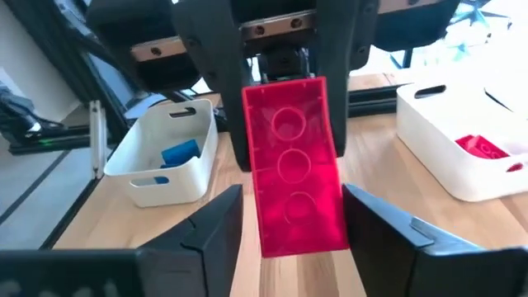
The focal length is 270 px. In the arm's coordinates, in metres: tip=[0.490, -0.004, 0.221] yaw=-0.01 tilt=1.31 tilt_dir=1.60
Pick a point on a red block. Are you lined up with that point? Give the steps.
Red block: pixel (292, 153)
Spot straight below the gripper: (295, 194)
Offset right in the image ≈ 0.000 m
Offset up in the image ≈ 0.004 m
Image right, in the arm's axes = (cos(yaw), sin(yaw)) = (cos(-0.01), sin(-0.01)) = (1.000, -0.010)
Image up, in the arm's axes = (-sin(yaw), cos(yaw)) = (0.010, 1.000)
Move = offset right * image right + offset up * image up = 0.000 * (1.000, -0.010) + 0.004 * (0.010, 1.000) = (0.000, 0.004) m
Target = tip + move = (0.490, -0.004) + (0.000, 0.004) = (0.490, 0.000) m
Length of the move = sqrt(0.000^2 + 0.004^2) = 0.004 m
Lined up (within 0.02 m)? 0.004 < 0.02, so yes
